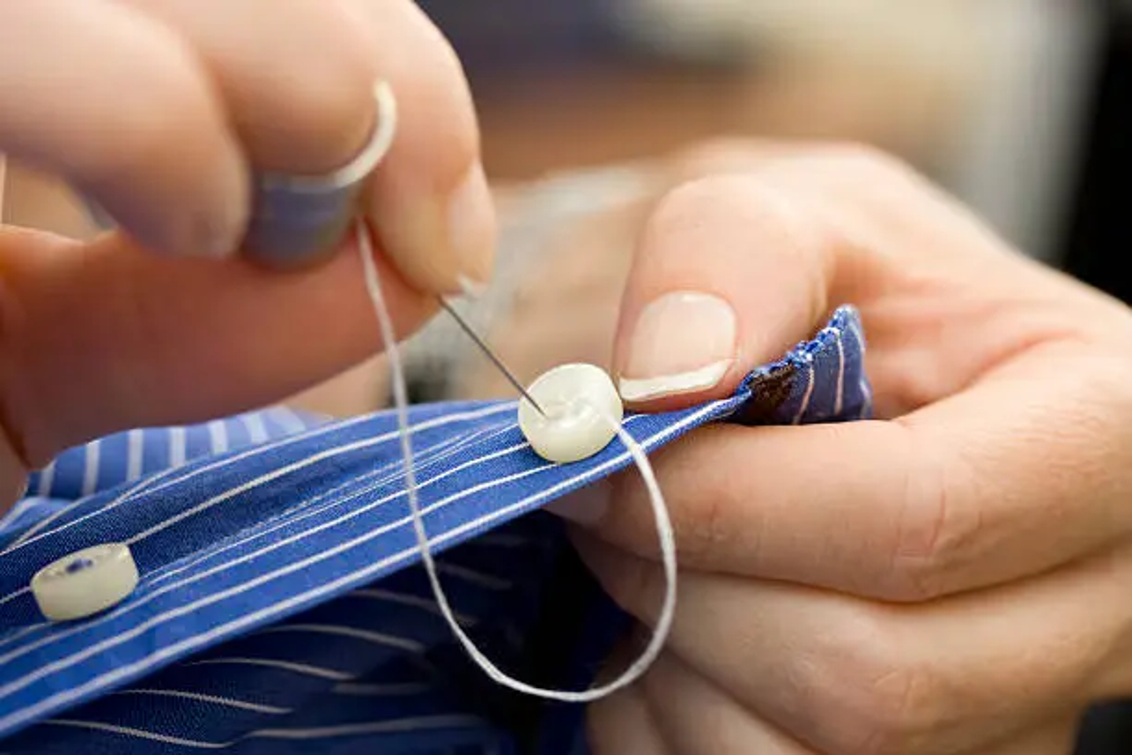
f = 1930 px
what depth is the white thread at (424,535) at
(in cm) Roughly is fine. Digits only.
20
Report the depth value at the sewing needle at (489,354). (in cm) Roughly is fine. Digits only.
21
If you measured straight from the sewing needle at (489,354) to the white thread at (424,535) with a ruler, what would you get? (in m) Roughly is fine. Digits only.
0.02
